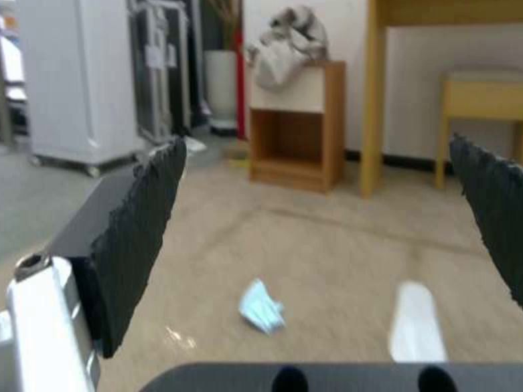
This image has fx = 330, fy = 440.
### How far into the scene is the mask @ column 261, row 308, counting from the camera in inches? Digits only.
29.6

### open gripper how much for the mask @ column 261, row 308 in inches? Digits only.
3.1

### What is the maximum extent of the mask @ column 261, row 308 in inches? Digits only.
4.6

